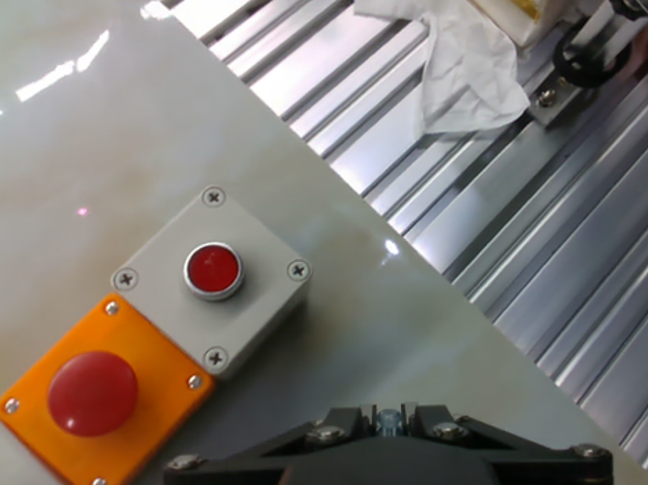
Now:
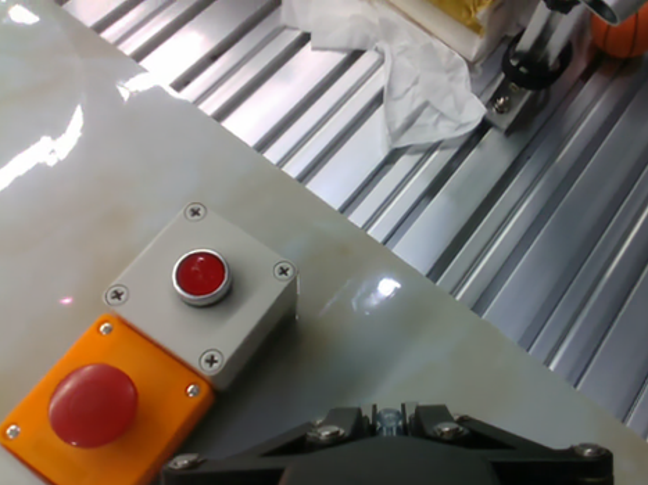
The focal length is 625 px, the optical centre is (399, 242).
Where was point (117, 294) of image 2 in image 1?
[126, 278]
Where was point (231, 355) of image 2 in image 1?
[236, 354]
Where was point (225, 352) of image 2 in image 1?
[230, 351]
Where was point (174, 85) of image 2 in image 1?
[205, 38]
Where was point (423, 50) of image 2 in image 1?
[472, 30]
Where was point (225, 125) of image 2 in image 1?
[254, 89]
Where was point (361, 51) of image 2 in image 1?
[406, 21]
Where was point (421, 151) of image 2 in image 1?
[454, 139]
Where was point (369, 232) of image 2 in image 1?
[390, 221]
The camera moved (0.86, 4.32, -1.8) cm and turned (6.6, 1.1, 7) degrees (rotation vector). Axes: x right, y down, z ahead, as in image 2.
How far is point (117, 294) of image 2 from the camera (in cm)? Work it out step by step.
In image 1: (126, 278)
Lens distortion: small
Corrected for the turn = (126, 278) rotated by (-6.6, -1.1, -7) degrees = (118, 386)
Shift in y = 386 − 294 = 92 px
Pixels from centre = 386 − 242 = 144 px
Depth = (focal length × move down − pixels from centre × move ahead) ÷ shift = (625 × 4.32 − 144 × (-1.8)) ÷ 92 = (2700 − (-259.2)) ÷ 92 = 2959.2 ÷ 92 = 32.2 cm
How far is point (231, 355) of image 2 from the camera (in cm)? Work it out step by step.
In image 1: (236, 354)
Lens distortion: small
Corrected for the turn = (236, 354) rotated by (-6.6, -1.1, -7) degrees = (238, 452)
Shift in y = 452 − 355 = 97 px
Pixels from centre = 452 − 242 = 210 px
Depth = (focal length × move down − pixels from centre × move ahead) ÷ shift = (625 × 4.32 − 210 × (-1.8)) ÷ 97 = (2700 − (-378)) ÷ 97 = 3078 ÷ 97 = 31.7 cm
